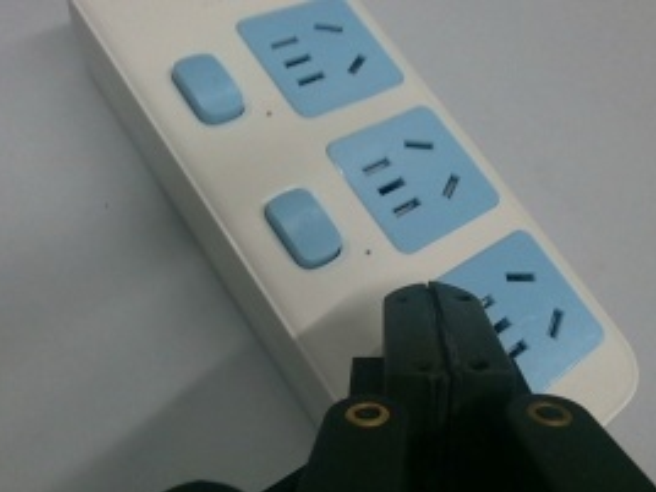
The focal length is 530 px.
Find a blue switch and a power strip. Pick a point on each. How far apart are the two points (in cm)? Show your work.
Blue switch: at (294, 214), depth: about 12.0 cm
Power strip: at (343, 199), depth: about 12.7 cm
Gap in the image plane: about 1.2 cm
Depth gap = 12.7 - 12.0 = 0.7 cm
Straight-line distance = sqrt(gap in the image plane^2 + depth gap^2) = sqrt(1.2^2 + 0.7^2) = 1.4 cm
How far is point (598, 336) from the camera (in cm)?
13.0
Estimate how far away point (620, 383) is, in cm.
12.7
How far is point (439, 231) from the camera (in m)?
0.130
